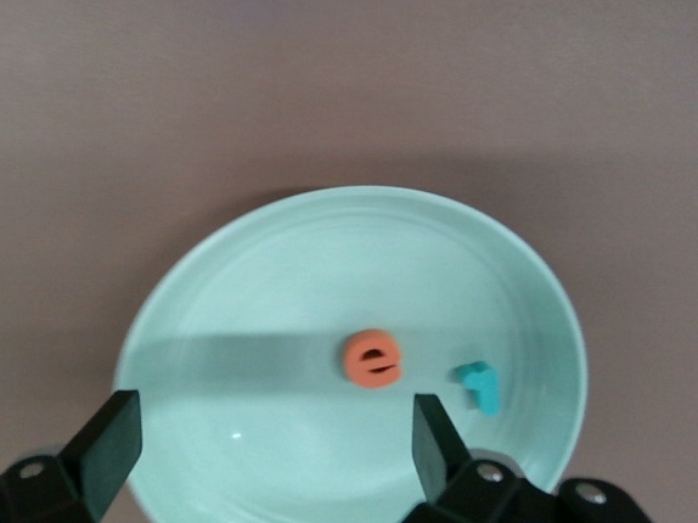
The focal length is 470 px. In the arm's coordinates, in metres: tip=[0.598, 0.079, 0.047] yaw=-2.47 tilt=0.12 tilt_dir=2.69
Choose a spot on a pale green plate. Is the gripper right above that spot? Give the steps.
Pale green plate: pixel (262, 434)
Where the gripper would land: (281, 342)
Gap right in the image: about -0.010 m
Gap up in the image: about -0.048 m
Image right, in the arm's axes = (cos(yaw), sin(yaw)) = (cos(-2.47), sin(-2.47)) = (-0.783, -0.622)
Image up, in the arm's axes = (-sin(yaw), cos(yaw)) = (0.622, -0.783)
Move = gap right * image right + gap up * image up = -0.010 * (-0.783, -0.622) + (-0.048) * (0.622, -0.783) = (-0.022, 0.044) m
New position = tip + move = (0.598, 0.079) + (-0.022, 0.044) = (0.576, 0.123) m
Distance to move = sqrt((-0.022)^2 + 0.044^2) = 0.049 m
Lined up (within 0.02 m)? 0.049 >= 0.02, so no
